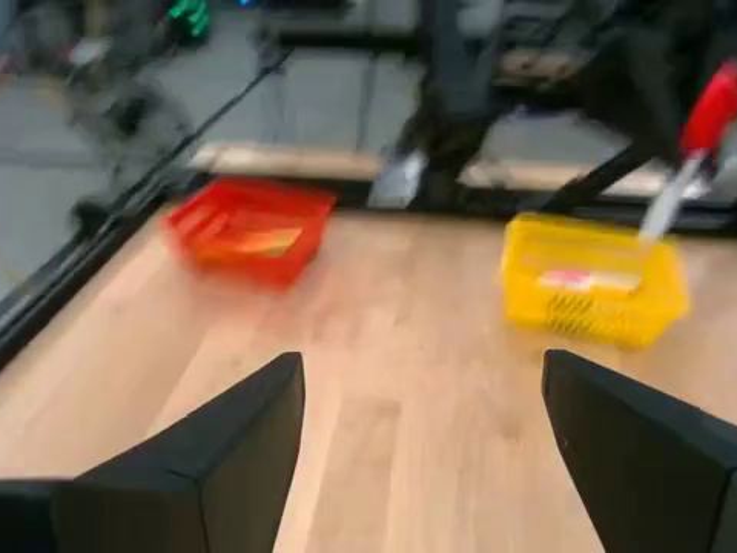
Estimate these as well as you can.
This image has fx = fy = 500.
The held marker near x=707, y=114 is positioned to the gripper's right.
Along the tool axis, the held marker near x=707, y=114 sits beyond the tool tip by 16 cm.
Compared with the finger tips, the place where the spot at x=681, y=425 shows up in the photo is lower.
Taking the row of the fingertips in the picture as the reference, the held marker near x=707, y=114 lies above it.
